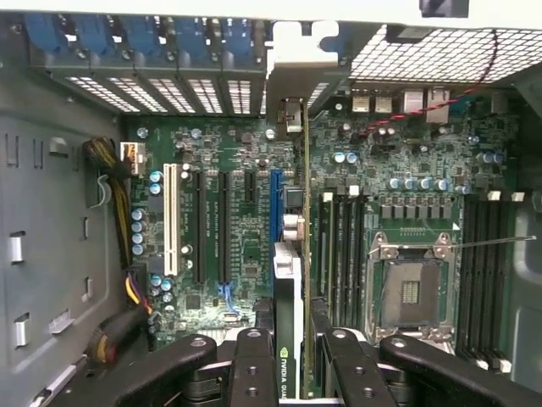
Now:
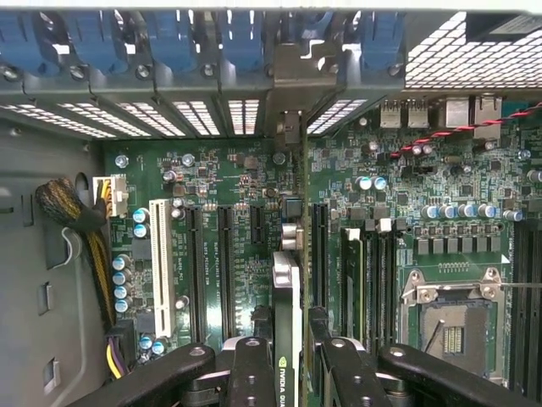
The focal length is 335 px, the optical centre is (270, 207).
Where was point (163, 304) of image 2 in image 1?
[172, 248]
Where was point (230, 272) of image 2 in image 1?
[227, 226]
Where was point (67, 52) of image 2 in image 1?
[120, 41]
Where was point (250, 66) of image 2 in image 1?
[243, 56]
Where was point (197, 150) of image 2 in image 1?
[204, 126]
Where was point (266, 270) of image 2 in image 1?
[256, 226]
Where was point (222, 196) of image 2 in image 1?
[222, 163]
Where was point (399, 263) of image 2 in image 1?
[367, 225]
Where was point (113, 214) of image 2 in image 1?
[136, 172]
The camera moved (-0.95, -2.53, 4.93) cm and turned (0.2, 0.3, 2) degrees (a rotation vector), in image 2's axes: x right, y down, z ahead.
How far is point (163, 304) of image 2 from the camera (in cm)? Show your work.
Match in image 1: (172, 248)
Lens distortion: small
Corrected for the turn = (172, 248) rotated by (-0.2, -0.3, -2) degrees = (172, 253)
Disparity in y = 253 - 304 = -51 px
Pixels from centre = 253 - 207 = 46 px
Depth = (focal length * move down - pixels from centre * move ahead) / disparity = (335 * (-2.53) - 46 * 4.93) / (-51) = (-847.55 - 226.78) / (-51) = -1074.33 / (-51) = 21.1 cm
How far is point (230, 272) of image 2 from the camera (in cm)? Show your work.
Match in image 1: (227, 226)
Lens distortion: small
Corrected for the turn = (227, 226) rotated by (-0.2, -0.3, -2) degrees = (226, 229)
Disparity in y = 229 - 272 = -43 px
Pixels from centre = 229 - 207 = 22 px
Depth = (focal length * move down - pixels from centre * move ahead) / disparity = (335 * (-2.53) - 22 * 4.93) / (-43) = (-847.55 - 108.46) / (-43) = -956.01 / (-43) = 22.2 cm
